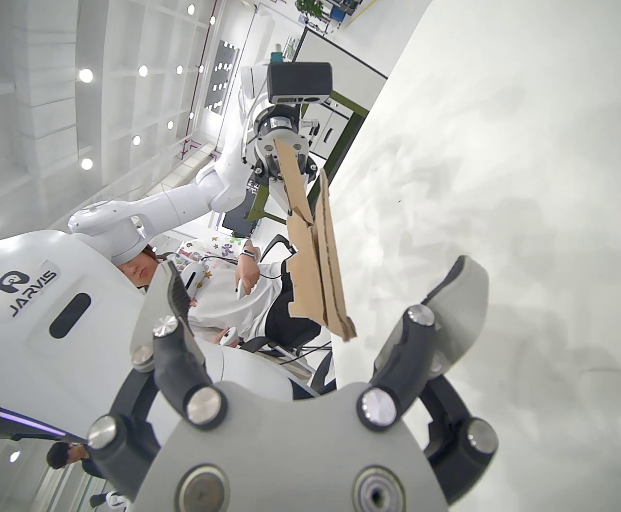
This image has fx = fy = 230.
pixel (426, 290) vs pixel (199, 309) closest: pixel (426, 290)
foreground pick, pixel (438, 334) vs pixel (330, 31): pixel (438, 334)
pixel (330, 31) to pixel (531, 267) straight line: 503.8cm
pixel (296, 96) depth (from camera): 23.5cm
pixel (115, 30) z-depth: 337.7cm
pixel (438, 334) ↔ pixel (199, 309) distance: 93.4cm
